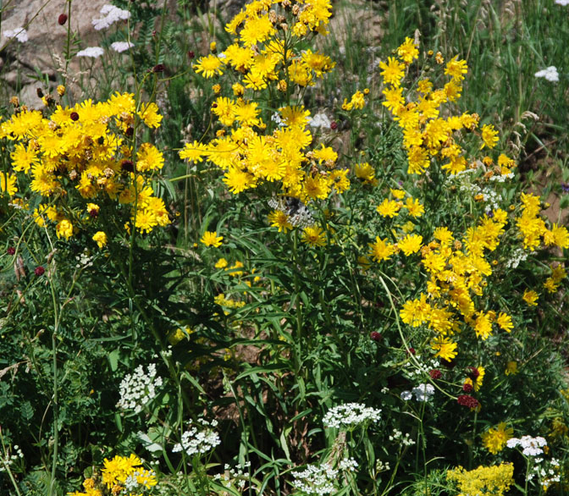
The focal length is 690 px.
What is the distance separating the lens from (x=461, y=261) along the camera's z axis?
2.18 meters

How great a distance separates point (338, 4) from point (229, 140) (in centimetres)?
322

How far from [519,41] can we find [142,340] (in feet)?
11.2

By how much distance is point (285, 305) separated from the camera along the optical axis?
2.49 m

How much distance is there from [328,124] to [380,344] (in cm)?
146

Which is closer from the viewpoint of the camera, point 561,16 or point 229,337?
point 229,337

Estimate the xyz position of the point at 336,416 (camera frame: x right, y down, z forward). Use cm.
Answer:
(15, 48, 198)

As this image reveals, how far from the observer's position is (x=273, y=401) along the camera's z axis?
8.95 ft

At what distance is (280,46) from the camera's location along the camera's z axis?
224cm

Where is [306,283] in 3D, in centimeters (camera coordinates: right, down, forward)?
(7, 12, 233)

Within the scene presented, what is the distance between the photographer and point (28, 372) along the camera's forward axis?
2.44 m

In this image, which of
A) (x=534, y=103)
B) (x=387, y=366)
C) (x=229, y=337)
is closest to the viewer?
(x=387, y=366)

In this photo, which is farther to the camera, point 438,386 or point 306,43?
point 306,43

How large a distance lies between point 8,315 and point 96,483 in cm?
73

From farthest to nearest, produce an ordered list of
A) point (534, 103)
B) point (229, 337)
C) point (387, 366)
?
point (534, 103) → point (229, 337) → point (387, 366)

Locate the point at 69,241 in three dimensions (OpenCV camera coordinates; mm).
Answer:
(-726, -21, 2320)

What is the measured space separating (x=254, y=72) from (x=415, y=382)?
3.84 feet

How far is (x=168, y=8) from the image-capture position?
4.90m

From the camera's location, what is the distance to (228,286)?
3001 millimetres

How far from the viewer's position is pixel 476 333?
2.43 metres

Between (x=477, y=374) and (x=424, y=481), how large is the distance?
1.29 feet

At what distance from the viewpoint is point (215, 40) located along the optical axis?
4843mm

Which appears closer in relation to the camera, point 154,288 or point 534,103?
point 154,288
